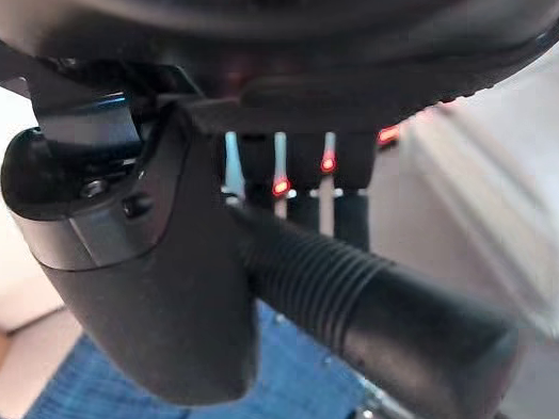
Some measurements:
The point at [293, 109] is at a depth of 62 mm.
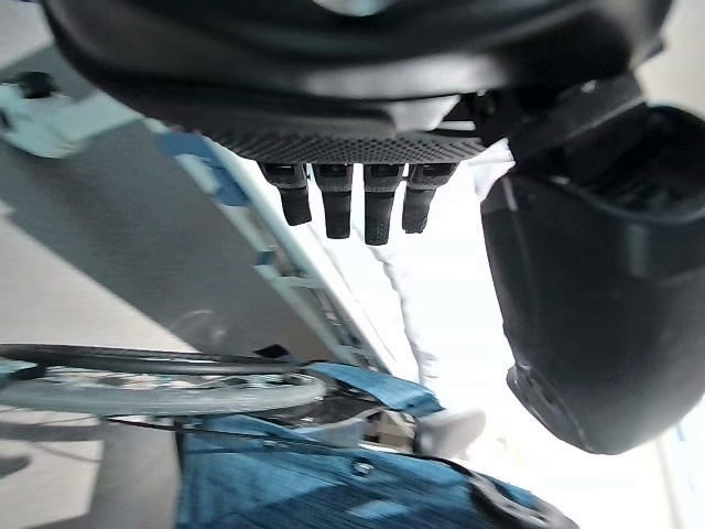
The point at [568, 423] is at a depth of 82 mm.
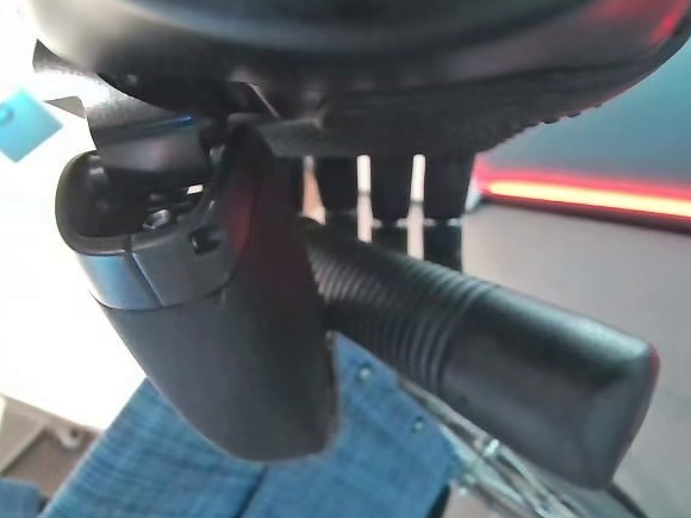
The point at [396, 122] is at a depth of 63 mm.
